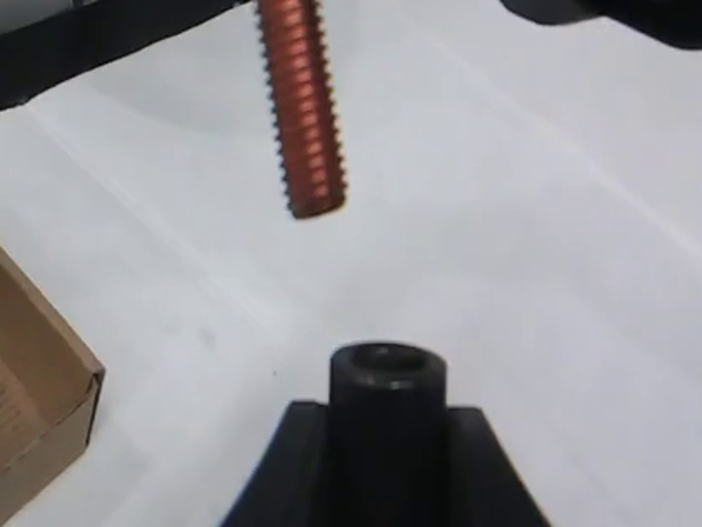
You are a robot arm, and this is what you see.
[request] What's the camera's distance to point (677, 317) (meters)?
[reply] 0.530 m
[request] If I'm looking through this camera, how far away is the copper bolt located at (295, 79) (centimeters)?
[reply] 9.9 cm
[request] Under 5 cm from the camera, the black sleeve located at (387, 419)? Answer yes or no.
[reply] no
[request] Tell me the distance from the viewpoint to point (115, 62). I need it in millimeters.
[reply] 547 mm
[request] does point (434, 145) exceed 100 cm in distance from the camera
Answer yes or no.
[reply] no
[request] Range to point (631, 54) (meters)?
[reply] 0.537 m
